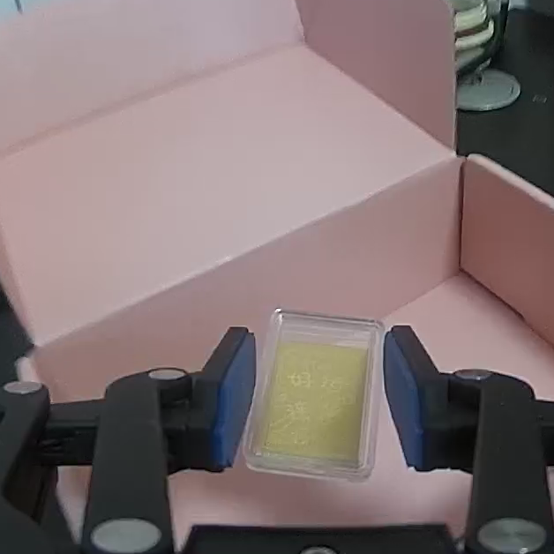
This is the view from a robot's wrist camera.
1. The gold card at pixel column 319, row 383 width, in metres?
0.021 metres.
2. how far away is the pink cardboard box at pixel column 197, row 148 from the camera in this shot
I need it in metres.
0.256 metres.
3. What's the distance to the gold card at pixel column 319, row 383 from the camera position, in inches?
5.5 inches.
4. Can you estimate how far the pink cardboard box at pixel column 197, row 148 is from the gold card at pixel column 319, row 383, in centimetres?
13.9 centimetres.
